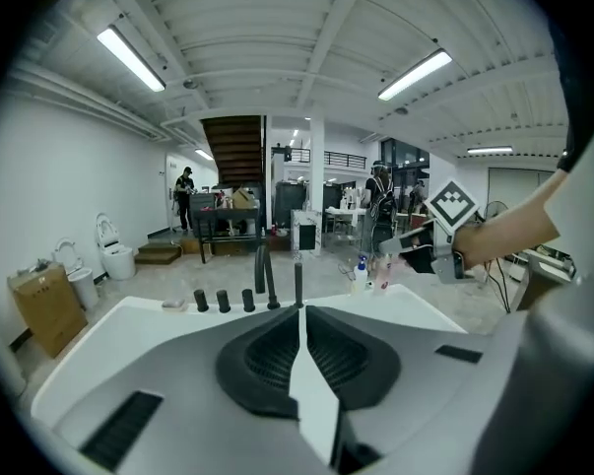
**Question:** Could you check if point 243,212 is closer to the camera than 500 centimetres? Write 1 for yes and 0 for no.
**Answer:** 1

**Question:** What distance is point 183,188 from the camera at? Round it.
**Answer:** 288 centimetres

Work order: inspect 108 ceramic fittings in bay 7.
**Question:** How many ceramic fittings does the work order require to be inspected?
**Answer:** The work order requires 108 ceramic fittings to be inspected.

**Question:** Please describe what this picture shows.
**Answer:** A wide-angle view from a gripper shows a white basin with black fittings in a large white room, with toilets and a cardboard box on the left, a staircase and people in the background, and an arm beside a black-and-white square marker on the right.

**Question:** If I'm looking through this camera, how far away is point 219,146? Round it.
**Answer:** 297 centimetres

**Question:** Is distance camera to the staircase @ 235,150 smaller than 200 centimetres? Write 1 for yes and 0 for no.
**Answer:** 0

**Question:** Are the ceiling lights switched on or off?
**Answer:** Switched on

